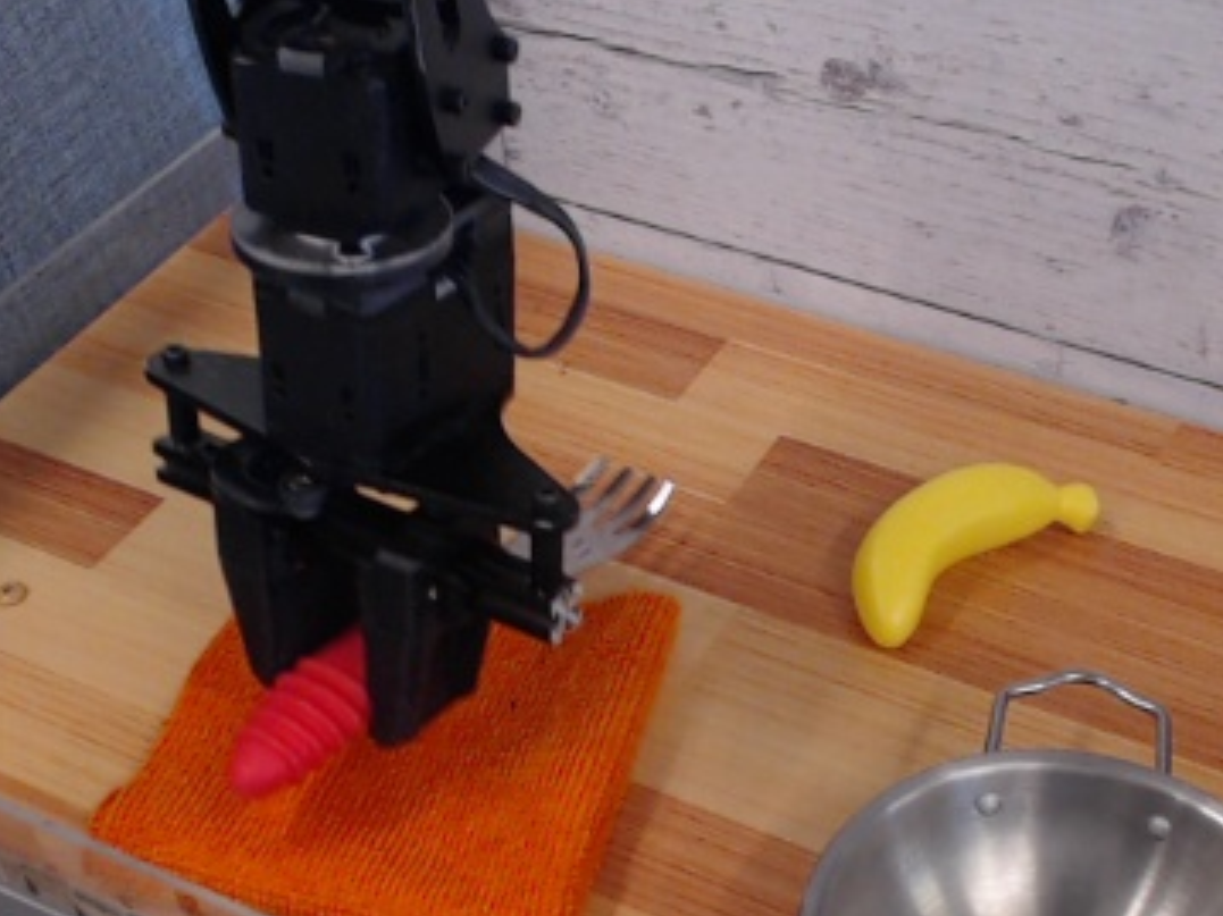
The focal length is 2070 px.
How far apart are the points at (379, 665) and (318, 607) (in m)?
0.037
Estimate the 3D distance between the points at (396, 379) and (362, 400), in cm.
0.8
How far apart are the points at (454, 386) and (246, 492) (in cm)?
4.8
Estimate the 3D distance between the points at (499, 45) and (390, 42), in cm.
2.5
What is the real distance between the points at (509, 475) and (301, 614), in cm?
7.0
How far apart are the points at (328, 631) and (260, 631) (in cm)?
2.3
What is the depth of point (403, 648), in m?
0.408
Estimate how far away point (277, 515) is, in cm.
42.0
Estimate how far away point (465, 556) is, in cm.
40.5
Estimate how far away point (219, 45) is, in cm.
36.0
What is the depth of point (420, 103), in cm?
35.3
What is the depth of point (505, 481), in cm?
39.5
